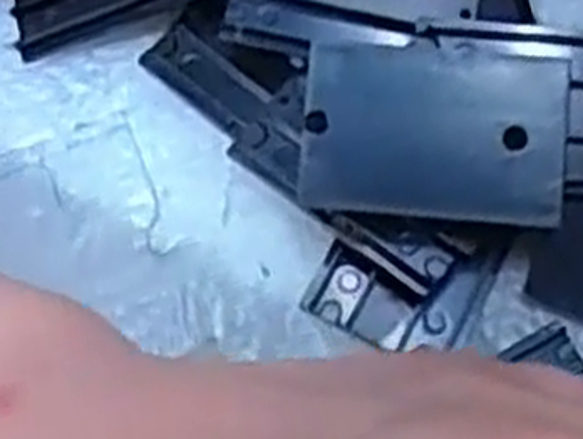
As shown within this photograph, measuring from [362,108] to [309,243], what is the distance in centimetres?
3.5

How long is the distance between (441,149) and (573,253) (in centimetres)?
3.9

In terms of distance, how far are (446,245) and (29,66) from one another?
109 millimetres

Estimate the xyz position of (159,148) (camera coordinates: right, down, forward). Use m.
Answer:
(-0.031, -0.017, 0.298)

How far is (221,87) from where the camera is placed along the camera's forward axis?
0.296 m

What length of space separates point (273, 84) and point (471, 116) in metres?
0.049

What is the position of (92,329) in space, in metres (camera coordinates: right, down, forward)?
(-0.030, 0.016, 0.195)

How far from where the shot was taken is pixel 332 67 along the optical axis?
275mm

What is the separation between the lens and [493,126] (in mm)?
267

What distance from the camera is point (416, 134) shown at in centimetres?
26.9

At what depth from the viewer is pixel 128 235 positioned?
0.958ft

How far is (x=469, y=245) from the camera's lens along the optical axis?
27.9 cm

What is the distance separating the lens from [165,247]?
29.1 cm

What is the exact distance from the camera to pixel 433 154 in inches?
10.53

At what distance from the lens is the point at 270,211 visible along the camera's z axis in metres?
0.292

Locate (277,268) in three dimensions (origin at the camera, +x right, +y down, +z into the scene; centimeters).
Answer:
(-0.3, 1.1, 29.0)

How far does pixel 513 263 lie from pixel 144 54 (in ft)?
0.323
